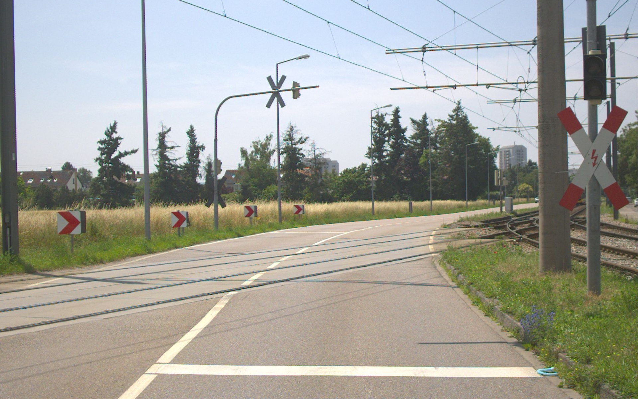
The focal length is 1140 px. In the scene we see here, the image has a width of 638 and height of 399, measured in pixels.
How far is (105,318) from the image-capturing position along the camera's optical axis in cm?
1305

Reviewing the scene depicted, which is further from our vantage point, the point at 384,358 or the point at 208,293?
the point at 208,293

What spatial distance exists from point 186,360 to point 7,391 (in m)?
2.00

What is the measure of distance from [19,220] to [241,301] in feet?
30.4

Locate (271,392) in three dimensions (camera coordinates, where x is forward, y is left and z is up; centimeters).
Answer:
(861, 34, -148)

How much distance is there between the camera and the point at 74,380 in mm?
8876

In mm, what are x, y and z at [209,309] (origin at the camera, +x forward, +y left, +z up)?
(14070, 1332, -1395)

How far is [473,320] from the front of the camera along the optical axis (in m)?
13.2

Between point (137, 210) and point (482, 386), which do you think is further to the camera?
point (137, 210)

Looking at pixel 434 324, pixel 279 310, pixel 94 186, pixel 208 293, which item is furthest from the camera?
pixel 94 186

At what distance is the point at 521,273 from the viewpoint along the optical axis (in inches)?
692

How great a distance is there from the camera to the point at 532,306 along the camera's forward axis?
12.5 metres

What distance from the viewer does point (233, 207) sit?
50594 millimetres

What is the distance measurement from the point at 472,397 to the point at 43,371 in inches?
138

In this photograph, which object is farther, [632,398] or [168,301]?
[168,301]

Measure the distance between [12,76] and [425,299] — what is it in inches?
444

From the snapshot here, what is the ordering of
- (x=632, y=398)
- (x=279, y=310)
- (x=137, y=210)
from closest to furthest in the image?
(x=632, y=398)
(x=279, y=310)
(x=137, y=210)

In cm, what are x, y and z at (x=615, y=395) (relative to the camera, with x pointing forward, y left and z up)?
(780, -204, -136)

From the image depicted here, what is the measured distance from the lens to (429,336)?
11.8m

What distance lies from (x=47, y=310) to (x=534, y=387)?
737 cm

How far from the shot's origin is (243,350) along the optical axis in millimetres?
10653

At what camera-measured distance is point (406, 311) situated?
14121mm

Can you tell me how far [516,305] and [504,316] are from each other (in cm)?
69
